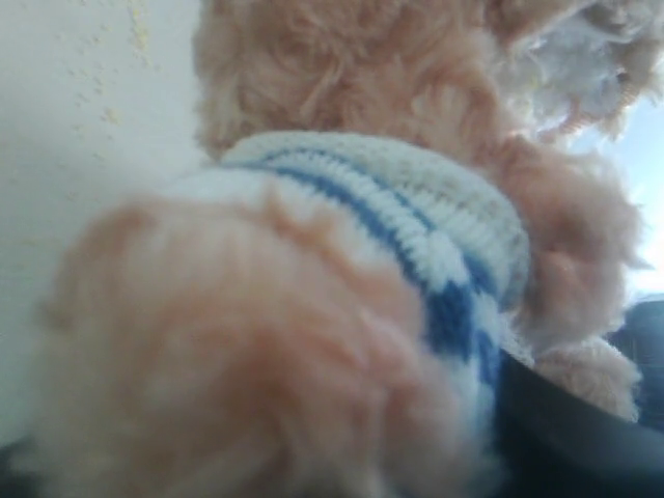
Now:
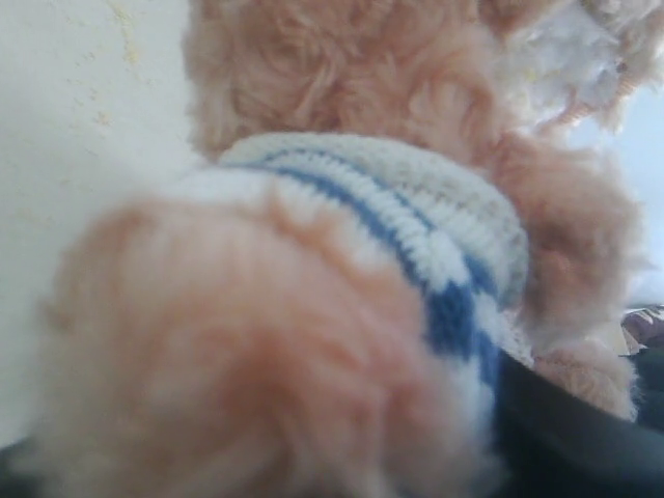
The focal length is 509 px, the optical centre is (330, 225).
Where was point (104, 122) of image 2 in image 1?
[111, 120]
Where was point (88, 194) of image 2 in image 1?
[96, 207]
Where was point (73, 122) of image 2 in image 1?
[77, 123]
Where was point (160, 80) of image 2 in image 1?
[170, 66]
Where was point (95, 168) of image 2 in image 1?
[103, 176]
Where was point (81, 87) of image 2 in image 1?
[85, 79]
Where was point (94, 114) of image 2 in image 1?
[101, 111]
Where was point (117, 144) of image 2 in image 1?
[126, 145]
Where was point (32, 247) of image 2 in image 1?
[36, 277]
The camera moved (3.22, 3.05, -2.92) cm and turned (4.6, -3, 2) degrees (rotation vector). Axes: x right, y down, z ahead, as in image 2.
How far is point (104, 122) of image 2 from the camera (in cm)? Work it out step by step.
In image 1: (111, 120)
Lens distortion: small
Without the rotation = (111, 120) rotated by (-4.6, 3, -2) degrees = (142, 171)
Shift in y = 171 - 122 = 49 px
Pixels from centre = 171 - 225 = -54 px
Depth = (focal length · move down - pixels from centre · move ahead) / shift = (509 · 3.05 - (-54) · (-2.92)) / 49 = (1552.45 - 157.68) / 49 = 1394.77 / 49 = 28.5 cm
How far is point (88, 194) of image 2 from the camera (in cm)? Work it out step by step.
In image 1: (96, 207)
Lens distortion: small
Without the rotation = (96, 207) rotated by (-4.6, 3, -2) degrees = (128, 255)
Shift in y = 255 - 194 = 61 px
Pixels from centre = 255 - 225 = 30 px
Depth = (focal length · move down - pixels from centre · move ahead) / shift = (509 · 3.05 - 30 · (-2.92)) / 61 = (1552.45 - (-87.6)) / 61 = 1640.05 / 61 = 26.9 cm
